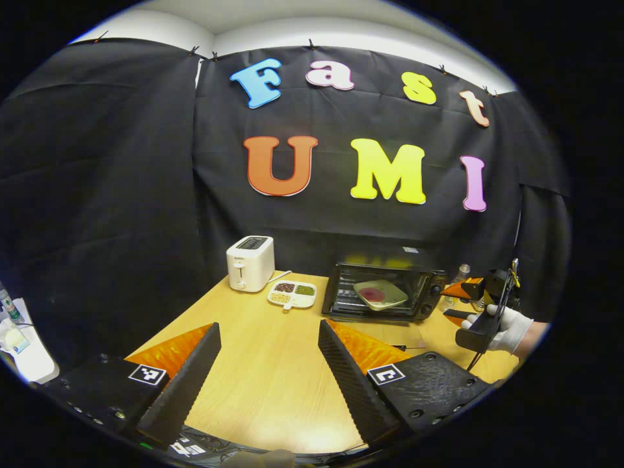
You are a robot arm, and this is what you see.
(1) How far back from the lens is the point at x=138, y=173?
1) 1988 mm 2) 1276 mm 3) 526 mm 4) 819 mm
Solution: 3
(2) How far back from the lens is the point at x=387, y=355?
1) 43 mm 2) 91 mm 3) 195 mm
Solution: 2
(3) How far back from the lens is the point at x=381, y=111?
1) 1479 mm 2) 762 mm 3) 5567 mm 4) 2870 mm
Solution: 2
